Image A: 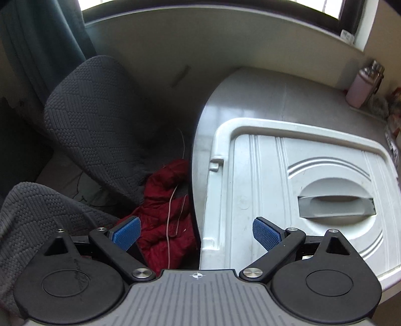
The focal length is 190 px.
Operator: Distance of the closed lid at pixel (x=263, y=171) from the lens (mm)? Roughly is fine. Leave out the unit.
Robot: 221
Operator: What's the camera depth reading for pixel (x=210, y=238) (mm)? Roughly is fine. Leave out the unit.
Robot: 176
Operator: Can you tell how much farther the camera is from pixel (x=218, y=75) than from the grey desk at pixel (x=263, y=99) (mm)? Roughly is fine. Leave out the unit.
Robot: 175
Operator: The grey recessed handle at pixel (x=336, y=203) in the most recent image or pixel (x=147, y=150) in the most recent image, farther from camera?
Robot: pixel (x=147, y=150) in the most recent image
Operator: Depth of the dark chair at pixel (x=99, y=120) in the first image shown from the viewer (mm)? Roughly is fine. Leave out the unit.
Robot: 578
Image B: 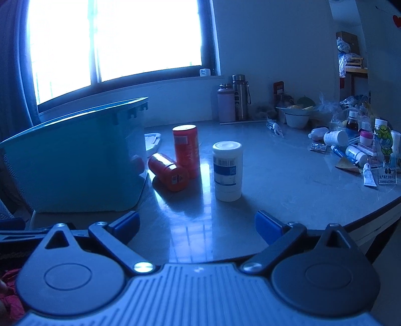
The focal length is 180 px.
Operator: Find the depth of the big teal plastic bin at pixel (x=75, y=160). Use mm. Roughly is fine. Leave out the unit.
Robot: 241
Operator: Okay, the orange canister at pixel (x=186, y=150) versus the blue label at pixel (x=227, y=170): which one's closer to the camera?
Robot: blue label
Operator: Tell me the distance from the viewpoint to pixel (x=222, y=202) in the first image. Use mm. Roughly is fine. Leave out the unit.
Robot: 200
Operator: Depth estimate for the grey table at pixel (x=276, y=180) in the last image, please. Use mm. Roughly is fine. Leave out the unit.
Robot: 352
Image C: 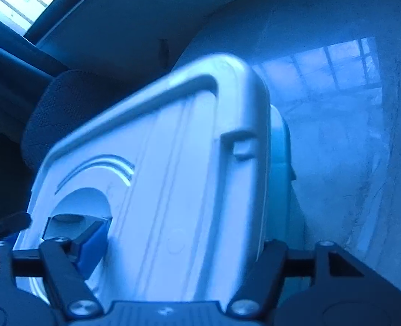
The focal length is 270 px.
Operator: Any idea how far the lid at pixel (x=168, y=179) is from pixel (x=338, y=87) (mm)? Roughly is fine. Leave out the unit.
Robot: 345
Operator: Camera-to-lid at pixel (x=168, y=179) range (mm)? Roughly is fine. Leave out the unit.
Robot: 130
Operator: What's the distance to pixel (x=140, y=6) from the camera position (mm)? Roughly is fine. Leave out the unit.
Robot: 720
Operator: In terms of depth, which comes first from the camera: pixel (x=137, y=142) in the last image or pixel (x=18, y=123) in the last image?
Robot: pixel (x=137, y=142) in the last image
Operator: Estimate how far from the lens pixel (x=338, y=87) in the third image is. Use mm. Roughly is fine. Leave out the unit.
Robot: 362
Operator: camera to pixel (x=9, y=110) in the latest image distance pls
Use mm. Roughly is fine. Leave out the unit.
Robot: 966
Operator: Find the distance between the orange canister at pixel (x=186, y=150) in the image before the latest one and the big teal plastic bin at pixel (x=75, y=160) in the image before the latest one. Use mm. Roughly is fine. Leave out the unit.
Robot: 210
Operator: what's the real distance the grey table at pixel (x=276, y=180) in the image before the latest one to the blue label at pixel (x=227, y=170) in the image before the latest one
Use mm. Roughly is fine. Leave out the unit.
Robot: 134
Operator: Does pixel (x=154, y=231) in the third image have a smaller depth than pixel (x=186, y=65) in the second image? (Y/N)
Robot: Y
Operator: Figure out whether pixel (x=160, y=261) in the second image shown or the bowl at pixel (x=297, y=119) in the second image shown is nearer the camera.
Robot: pixel (x=160, y=261) in the second image shown
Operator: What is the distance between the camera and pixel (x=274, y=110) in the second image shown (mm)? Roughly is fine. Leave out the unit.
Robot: 896
